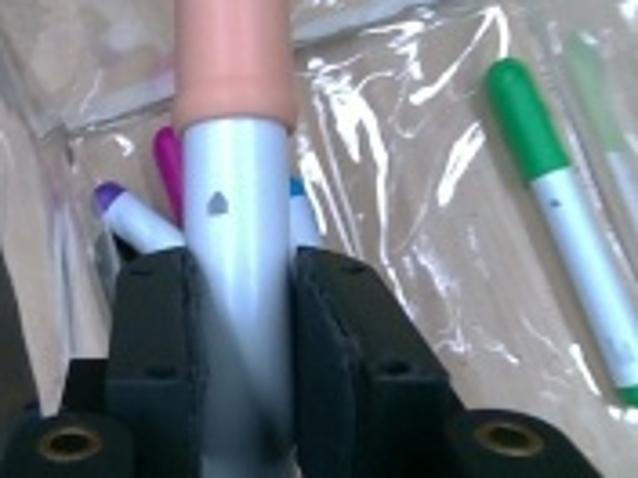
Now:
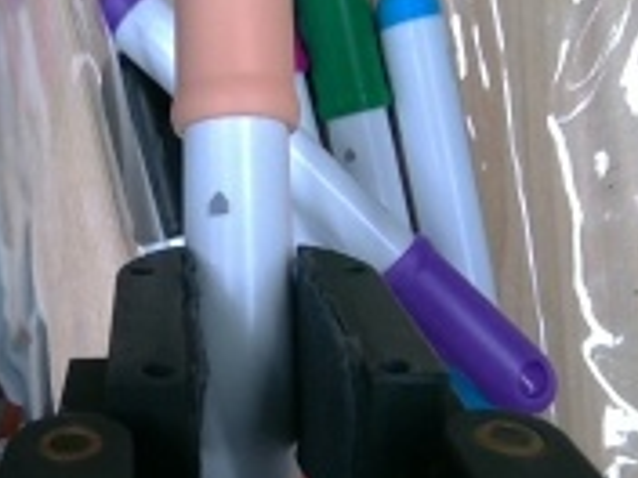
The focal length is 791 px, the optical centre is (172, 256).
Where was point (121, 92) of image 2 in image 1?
[109, 258]
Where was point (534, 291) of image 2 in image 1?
hidden
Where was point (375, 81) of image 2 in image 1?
hidden
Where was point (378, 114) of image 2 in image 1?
hidden
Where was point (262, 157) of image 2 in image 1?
moved
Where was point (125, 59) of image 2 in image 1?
[111, 235]
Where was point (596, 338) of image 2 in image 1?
hidden
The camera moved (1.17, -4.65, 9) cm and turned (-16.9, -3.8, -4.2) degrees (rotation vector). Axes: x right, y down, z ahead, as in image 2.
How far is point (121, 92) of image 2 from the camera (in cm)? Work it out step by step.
Match in image 1: (109, 258)
Lens distortion: small
With the camera's turn undone = (109, 258) rotated by (16.9, 3.8, 4.2) degrees = (169, 15)
Shift in y = 15 - 92 = -77 px
Pixels from centre = 15 - 256 = -241 px
Depth = (focal length × move down - pixels from centre × move ahead) / shift = (791 × (-4.65) - (-241) × 9) / (-77) = (-3678.15 - (-2169)) / (-77) = -1509.15 / (-77) = 19.6 cm
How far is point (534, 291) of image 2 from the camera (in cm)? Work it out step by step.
Match in image 1: hidden, so can't triangulate
Depth by eye ≈ 19.7 cm
